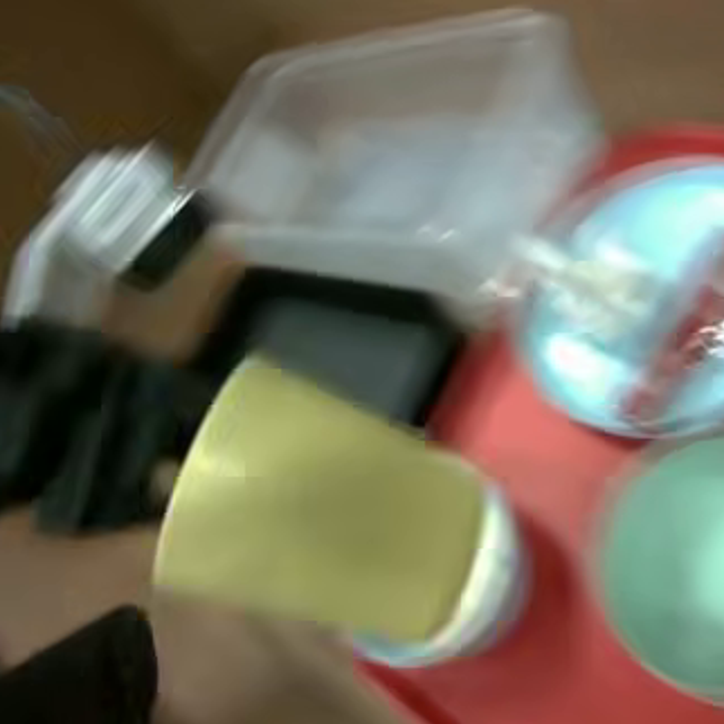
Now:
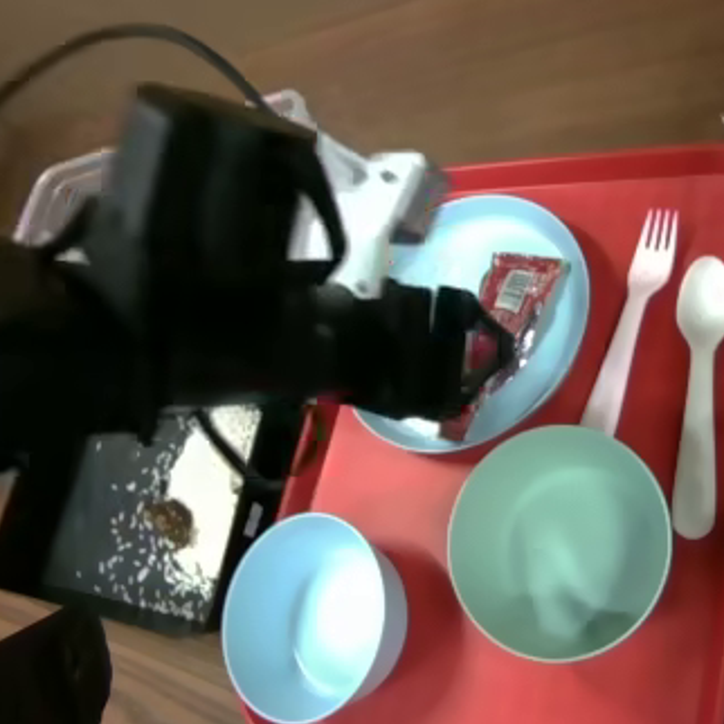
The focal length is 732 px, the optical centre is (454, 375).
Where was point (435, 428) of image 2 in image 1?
[612, 404]
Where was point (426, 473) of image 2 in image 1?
[589, 448]
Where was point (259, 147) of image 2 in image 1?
moved
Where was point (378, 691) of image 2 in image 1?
[482, 657]
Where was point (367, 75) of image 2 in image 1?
[629, 12]
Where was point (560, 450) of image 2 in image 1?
out of view
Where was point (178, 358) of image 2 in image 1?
moved
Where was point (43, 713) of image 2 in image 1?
on the gripper
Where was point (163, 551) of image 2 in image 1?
hidden
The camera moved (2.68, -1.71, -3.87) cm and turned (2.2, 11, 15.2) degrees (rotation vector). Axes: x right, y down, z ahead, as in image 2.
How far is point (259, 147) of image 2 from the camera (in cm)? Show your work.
Same point in image 1: it moved, so can't triangulate
Depth by eye ~ 25.4 cm
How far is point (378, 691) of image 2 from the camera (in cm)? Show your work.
Same point in image 1: (482, 657)
Lens distortion: small
Corrected for the turn = (482, 657) rotated by (-2.2, -11, -15.2) degrees = (420, 691)
Disparity in x = 420 - 378 = 42 px
Pixels from centre = 420 - 454 = -34 px
Depth = (focal length * move right - pixels from centre * move ahead) / disparity = (732 * 2.68 - (-34) * (-3.87)) / 42 = (1961.76 - 131.58) / 42 = 1830.18 / 42 = 43.6 cm
